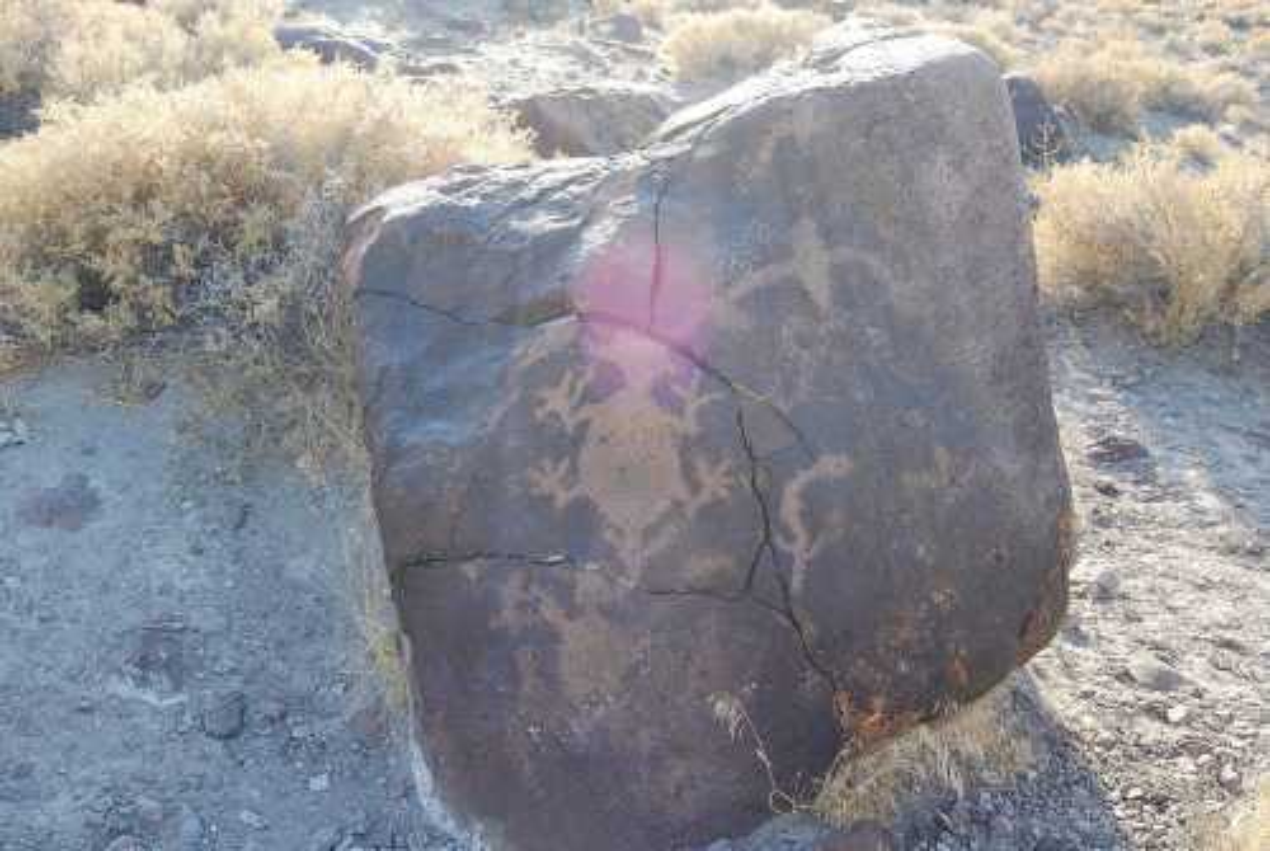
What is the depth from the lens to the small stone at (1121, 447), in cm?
482.4
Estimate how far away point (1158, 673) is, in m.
3.37
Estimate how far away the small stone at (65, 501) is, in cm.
364.8
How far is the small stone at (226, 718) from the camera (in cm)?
312.3
